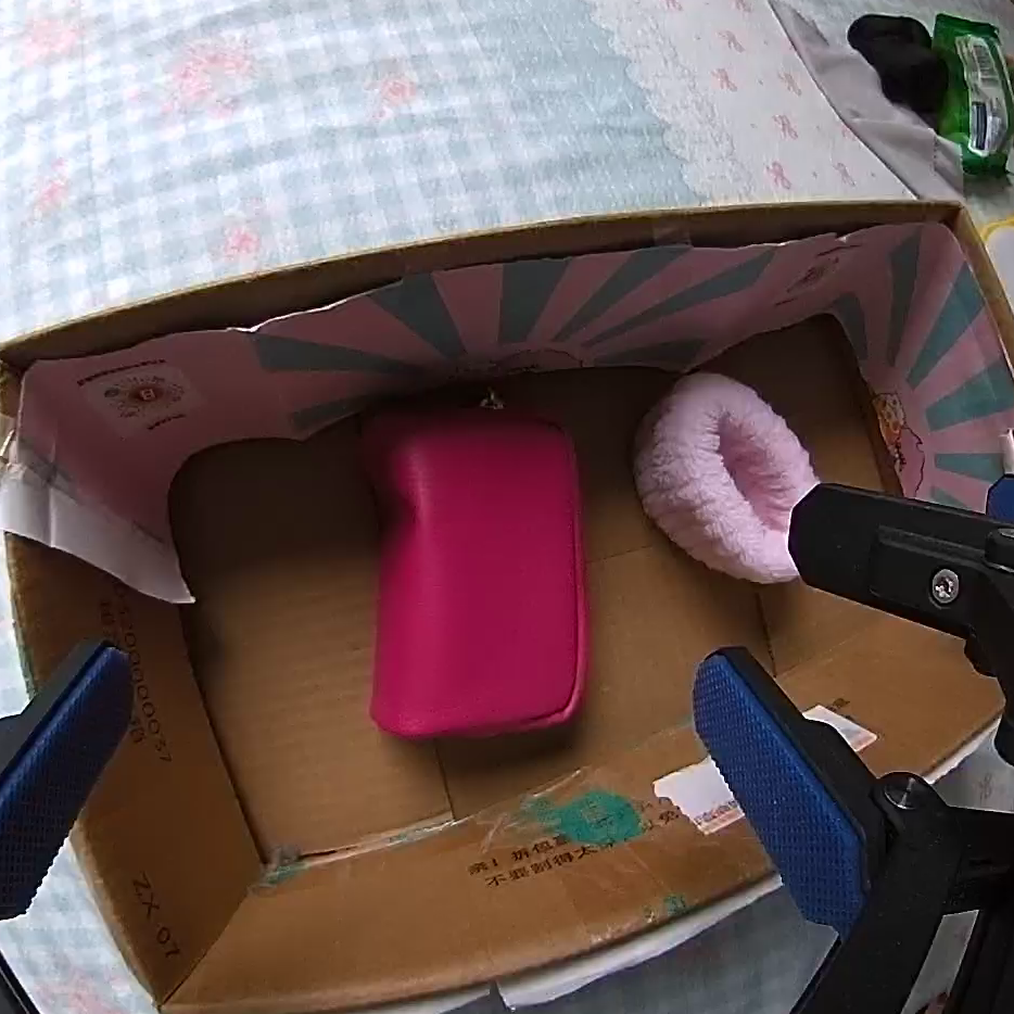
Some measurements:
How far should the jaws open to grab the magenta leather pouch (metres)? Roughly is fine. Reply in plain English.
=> It measures about 0.06 metres.
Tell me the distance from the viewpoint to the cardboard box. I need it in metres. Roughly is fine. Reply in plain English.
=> Around 0.20 metres.
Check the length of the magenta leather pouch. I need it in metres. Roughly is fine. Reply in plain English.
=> Maybe 0.10 metres.
